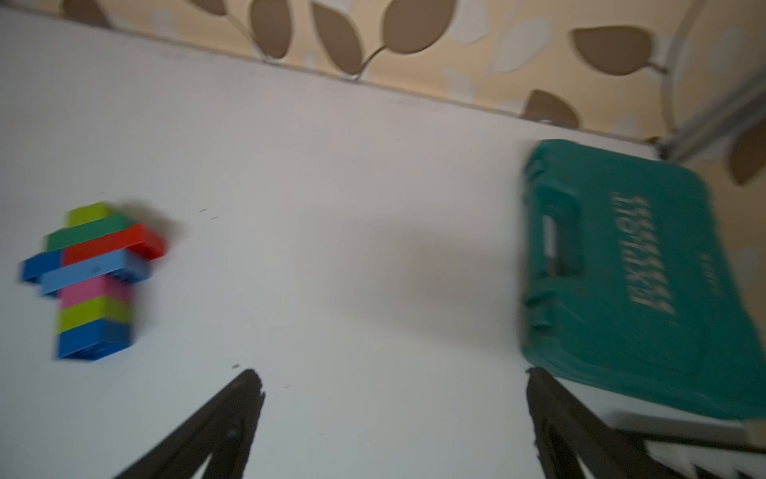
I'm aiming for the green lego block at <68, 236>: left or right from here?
left

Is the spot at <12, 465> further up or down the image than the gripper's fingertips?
Down

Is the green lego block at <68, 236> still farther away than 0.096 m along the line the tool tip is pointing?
Yes

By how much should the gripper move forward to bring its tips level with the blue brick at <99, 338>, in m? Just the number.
0.098

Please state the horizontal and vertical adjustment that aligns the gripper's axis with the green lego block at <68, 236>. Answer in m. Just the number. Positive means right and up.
(-0.304, -0.026)

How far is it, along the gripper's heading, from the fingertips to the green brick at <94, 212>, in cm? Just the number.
18.5

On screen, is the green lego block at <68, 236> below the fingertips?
No

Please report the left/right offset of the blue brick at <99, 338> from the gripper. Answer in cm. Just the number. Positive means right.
-23.8

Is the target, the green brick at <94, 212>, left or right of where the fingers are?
left

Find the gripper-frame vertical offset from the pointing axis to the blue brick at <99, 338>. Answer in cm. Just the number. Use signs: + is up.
-8.1

